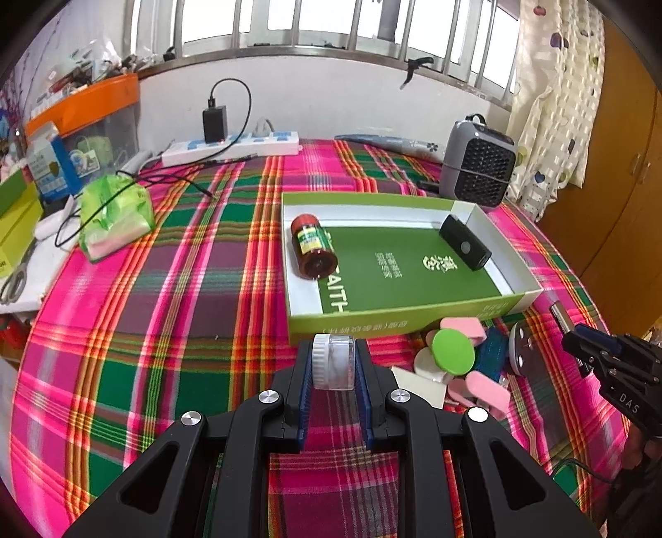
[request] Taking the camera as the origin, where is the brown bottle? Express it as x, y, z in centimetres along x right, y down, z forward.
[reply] (-1.1, -1.8, 19.1)
